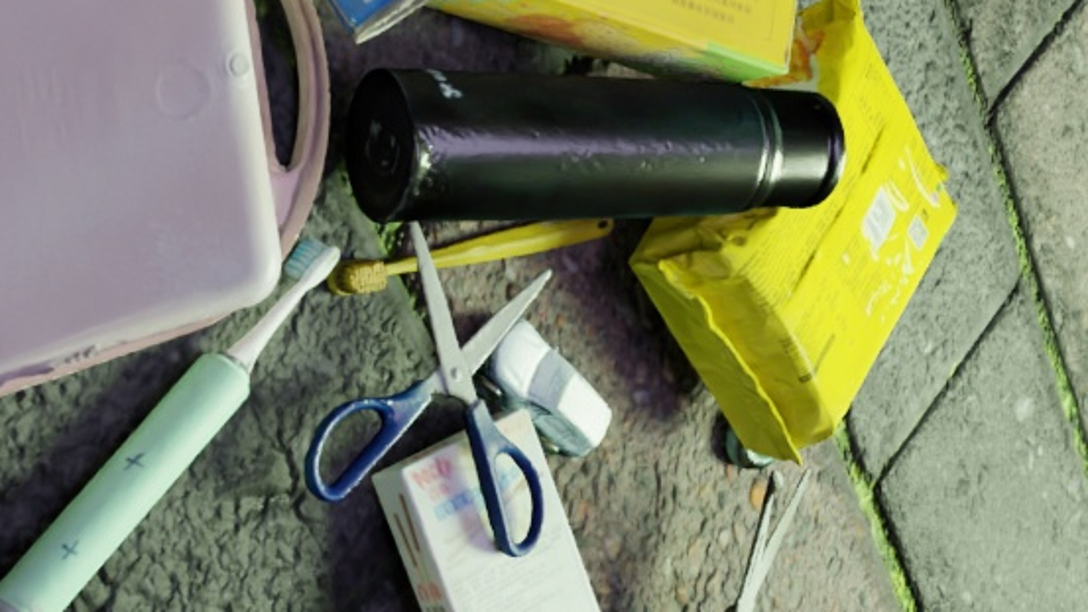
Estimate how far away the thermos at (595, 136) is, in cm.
85.5
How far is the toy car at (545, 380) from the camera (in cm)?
90.2
